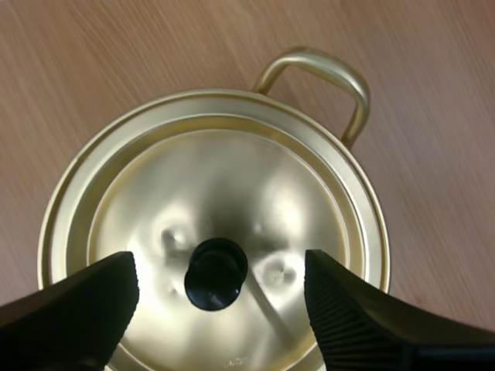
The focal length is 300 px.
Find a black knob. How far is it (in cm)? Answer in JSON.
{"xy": [215, 272], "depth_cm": 12.4}
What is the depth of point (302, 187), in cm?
15.4
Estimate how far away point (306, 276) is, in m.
0.117
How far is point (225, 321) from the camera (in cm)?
15.2
